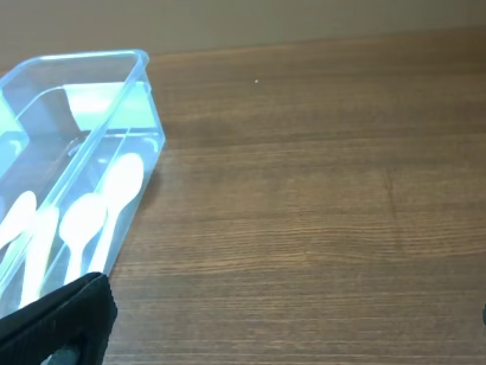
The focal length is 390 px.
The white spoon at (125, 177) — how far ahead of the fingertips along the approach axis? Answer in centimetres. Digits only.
24

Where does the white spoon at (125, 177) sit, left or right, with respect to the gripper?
left

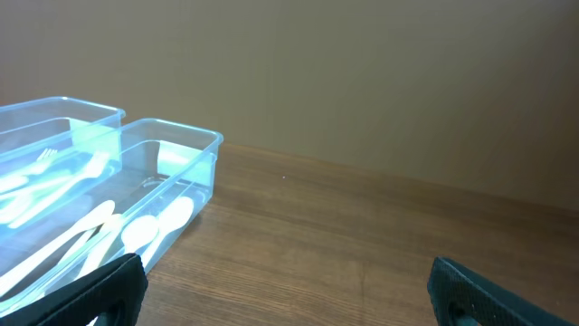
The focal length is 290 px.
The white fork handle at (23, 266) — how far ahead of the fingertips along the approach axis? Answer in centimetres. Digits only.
14

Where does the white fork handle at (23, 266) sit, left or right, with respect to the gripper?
left

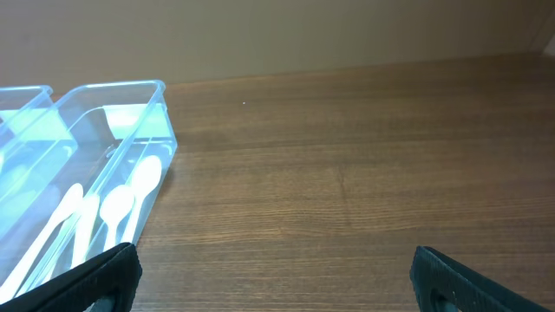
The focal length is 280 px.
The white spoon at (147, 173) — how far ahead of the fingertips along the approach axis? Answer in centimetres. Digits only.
24

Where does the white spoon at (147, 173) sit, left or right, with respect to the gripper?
left

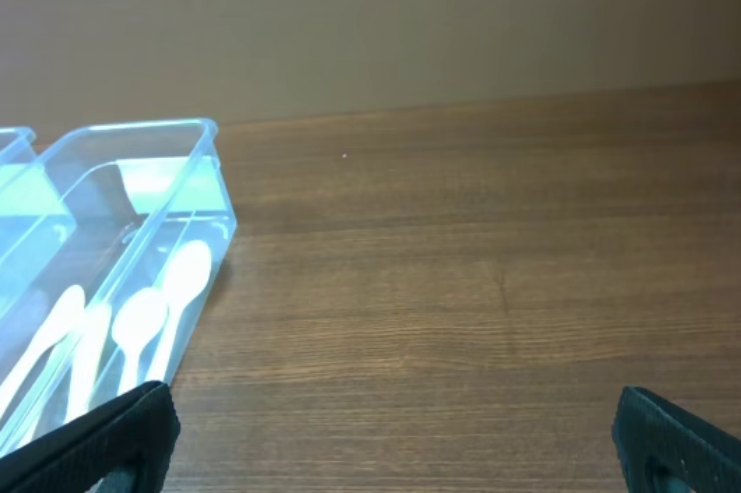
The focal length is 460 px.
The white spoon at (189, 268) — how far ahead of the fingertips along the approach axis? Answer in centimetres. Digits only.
24

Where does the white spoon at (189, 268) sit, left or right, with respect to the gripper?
left

